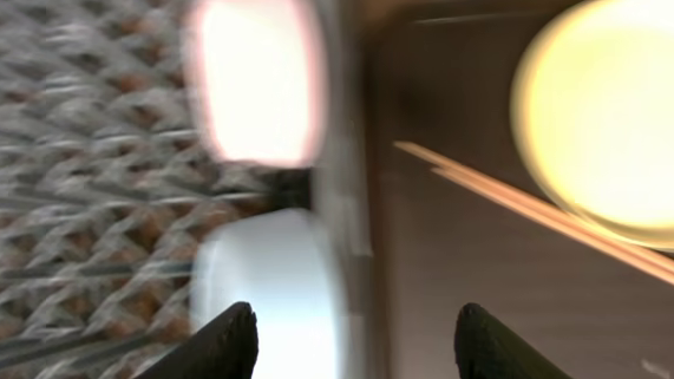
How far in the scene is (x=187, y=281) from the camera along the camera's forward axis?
0.977 ft

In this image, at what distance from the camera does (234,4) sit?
0.637 feet

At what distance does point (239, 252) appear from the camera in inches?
7.59

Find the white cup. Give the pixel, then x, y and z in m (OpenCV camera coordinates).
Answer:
(254,72), at (-0.041, -0.059, 0.194)

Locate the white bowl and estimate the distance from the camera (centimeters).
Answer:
(270, 289), 18.2 centimeters

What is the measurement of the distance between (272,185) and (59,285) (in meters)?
0.191

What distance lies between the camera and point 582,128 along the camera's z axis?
0.912ft

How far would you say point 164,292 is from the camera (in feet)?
0.983

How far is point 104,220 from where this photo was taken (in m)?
0.313

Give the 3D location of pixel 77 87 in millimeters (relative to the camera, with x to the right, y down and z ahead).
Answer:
(-221, -87, 332)

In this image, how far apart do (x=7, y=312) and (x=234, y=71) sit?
0.293m

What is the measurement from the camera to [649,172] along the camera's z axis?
0.266m

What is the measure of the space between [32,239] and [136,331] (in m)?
0.119

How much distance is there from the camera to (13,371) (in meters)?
0.308

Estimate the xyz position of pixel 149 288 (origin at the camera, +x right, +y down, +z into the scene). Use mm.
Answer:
(-146, 77, 302)

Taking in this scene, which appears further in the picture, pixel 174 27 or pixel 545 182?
pixel 174 27

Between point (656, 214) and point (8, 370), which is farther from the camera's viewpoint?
point (8, 370)

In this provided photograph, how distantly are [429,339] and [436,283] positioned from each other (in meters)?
0.040
